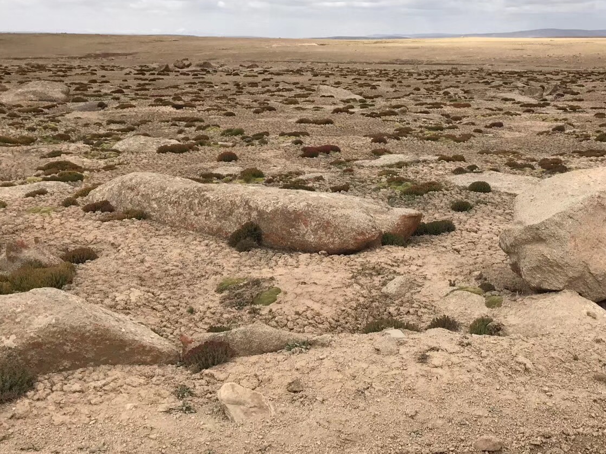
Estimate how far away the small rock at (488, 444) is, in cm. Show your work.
Opposite edges: (473, 443), (502, 444)
Real span ≈ 39.0 cm
Apparent span = √((502 - 473)² + (444 - 443)²) = 29 px
Focal length ≈ 540 px
Distance = focal length × real span / apparent span = 540 × 39.0 / 29 = 726.2 cm
